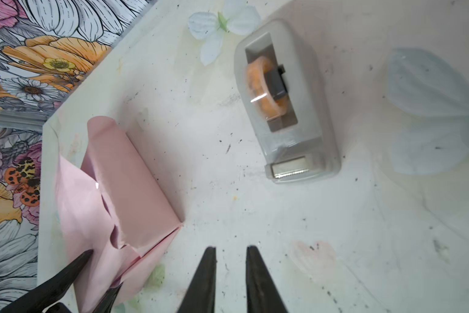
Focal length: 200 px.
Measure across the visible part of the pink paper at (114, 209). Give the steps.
Actual size ≈ 14.9 cm
Endpoints: (60, 221), (166, 199)
Size in the image = √((166 - 60)² + (221 - 199)²) = 108 px
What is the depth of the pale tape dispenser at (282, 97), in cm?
14.0
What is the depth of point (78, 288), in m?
0.246
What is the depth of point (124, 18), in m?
0.410
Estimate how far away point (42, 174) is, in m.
0.647
